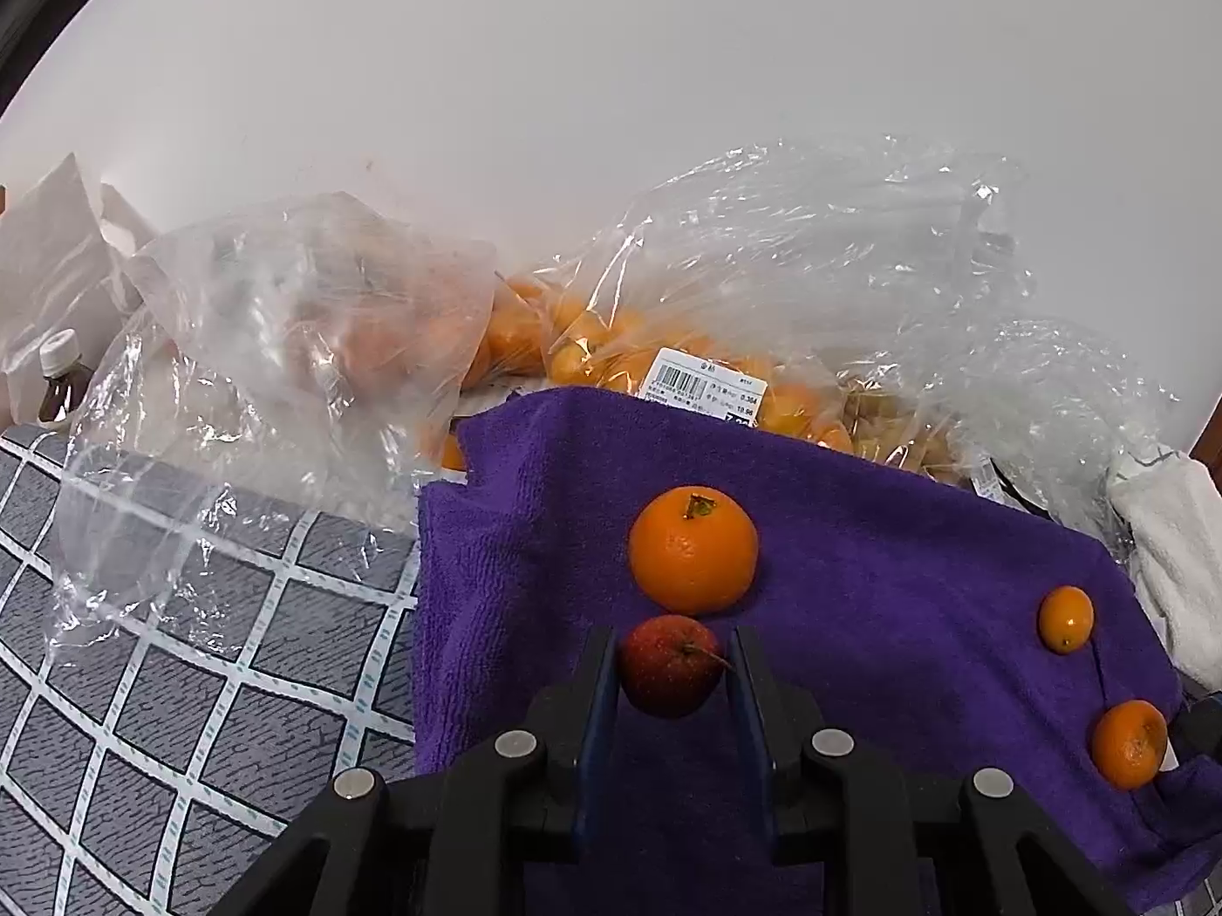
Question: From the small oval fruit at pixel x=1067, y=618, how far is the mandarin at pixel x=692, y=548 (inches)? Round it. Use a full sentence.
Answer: Measured point to point, the small oval fruit at pixel x=1067, y=618 and the mandarin at pixel x=692, y=548 are 8 in apart.

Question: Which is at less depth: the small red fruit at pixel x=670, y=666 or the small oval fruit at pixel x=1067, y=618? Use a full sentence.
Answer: Looking at the small red fruit at pixel x=670, y=666 and the small oval fruit at pixel x=1067, y=618, what sits nearer the lens is the small red fruit.

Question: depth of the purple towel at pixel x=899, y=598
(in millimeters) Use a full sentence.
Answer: The distance between the lens and the purple towel at pixel x=899, y=598 is 215 mm.

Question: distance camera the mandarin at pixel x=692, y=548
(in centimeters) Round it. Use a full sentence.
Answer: Relative to the camera, the mandarin at pixel x=692, y=548 sits at a depth of 16 cm.

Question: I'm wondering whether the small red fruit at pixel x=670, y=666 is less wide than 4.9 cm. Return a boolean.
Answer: True

